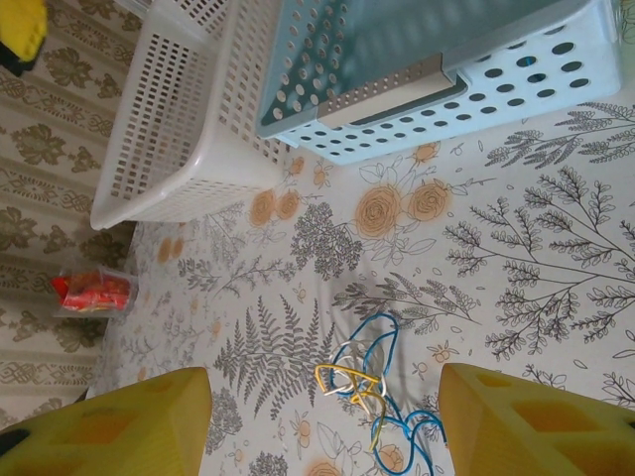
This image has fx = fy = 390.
<question>What's the distance between the gripper's fingertips and the blue basket seen at (x=501, y=49) (meters)? Roughly is fine.</question>
<answer>around 0.15 m</answer>
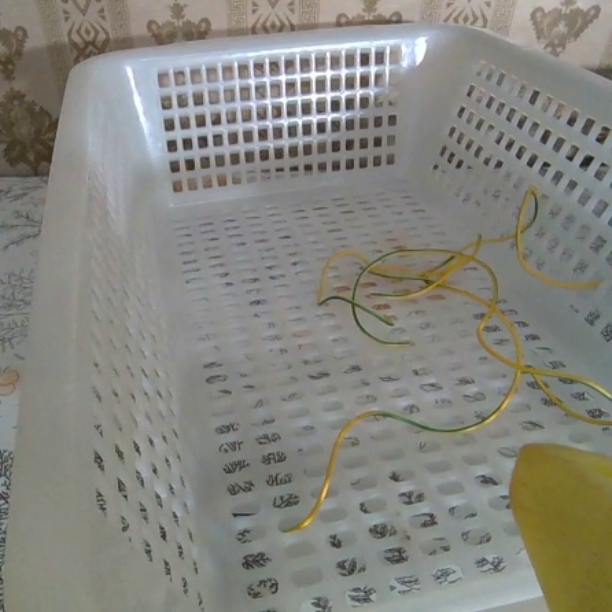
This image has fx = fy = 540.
<question>What's the distance between the gripper's fingertips and the white basket seen at (x=192, y=389) (meters)? Roughly is fine.</question>
<answer>around 0.16 m</answer>
